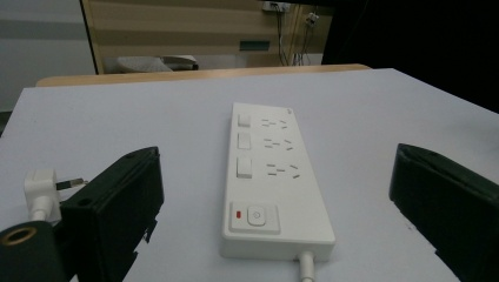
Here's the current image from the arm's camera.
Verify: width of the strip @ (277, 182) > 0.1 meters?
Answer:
Nope
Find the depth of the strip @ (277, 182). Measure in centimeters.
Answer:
23.5 centimeters.
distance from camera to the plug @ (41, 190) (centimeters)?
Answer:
Looks like 18.3 centimeters.
